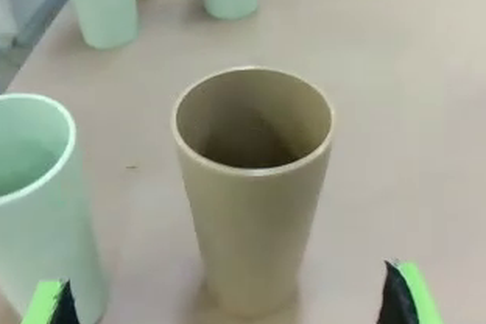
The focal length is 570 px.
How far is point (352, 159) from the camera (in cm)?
48.4
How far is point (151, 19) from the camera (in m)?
0.690
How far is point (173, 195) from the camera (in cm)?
47.3
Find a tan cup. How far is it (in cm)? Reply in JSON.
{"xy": [254, 184], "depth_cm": 26.8}
